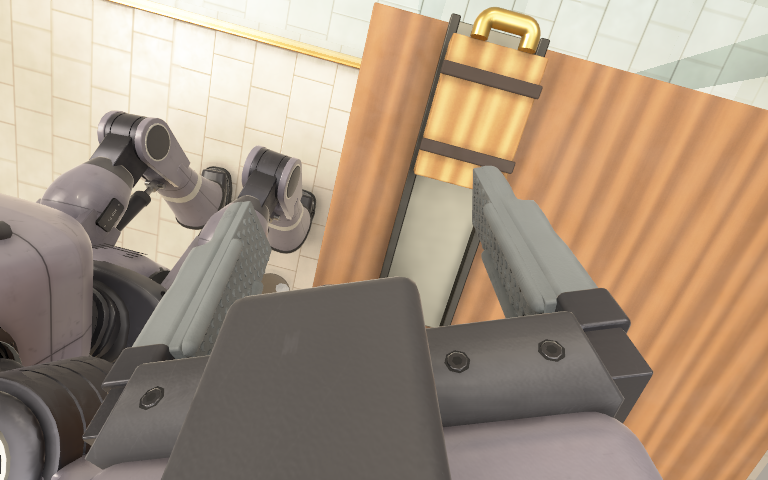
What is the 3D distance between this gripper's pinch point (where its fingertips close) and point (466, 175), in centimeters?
21.7

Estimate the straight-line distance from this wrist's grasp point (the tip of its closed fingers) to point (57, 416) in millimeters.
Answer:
220

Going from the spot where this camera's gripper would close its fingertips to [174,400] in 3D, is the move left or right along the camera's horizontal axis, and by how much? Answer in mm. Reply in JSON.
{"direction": "left", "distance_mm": 33}

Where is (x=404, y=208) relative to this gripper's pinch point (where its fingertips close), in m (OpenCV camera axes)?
(0.031, -0.022, 0.235)

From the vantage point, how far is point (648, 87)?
14.62 inches

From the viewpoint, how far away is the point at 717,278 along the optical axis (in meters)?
0.422

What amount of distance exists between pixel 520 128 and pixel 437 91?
8.6 cm

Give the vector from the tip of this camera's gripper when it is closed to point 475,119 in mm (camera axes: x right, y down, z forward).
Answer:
(95, -101, 176)

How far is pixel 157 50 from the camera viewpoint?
111.2 centimetres

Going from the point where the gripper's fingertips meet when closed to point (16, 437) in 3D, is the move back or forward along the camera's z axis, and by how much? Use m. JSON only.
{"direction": "forward", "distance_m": 0.034}

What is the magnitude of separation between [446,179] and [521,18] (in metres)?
0.149

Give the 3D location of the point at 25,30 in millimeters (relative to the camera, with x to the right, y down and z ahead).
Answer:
(-1142, -667, 1119)

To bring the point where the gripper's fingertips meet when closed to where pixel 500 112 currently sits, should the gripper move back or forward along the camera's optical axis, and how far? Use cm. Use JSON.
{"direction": "forward", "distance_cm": 17.3}

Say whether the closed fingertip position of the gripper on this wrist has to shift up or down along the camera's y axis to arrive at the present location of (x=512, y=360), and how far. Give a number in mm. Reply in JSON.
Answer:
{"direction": "down", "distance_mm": 35}

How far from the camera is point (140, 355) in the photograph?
3.53 inches

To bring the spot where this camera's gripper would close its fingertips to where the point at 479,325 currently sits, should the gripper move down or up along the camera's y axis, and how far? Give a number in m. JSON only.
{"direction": "down", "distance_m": 0.031}

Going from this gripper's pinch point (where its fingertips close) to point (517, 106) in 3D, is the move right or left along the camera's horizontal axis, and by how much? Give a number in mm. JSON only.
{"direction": "right", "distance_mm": 133}

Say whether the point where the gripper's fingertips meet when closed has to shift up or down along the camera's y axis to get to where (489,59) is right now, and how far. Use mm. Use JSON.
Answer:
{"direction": "up", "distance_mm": 151}

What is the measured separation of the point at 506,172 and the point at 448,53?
0.122 m

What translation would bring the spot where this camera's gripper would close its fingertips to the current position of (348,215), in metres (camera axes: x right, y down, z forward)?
(-0.035, -0.017, 0.270)
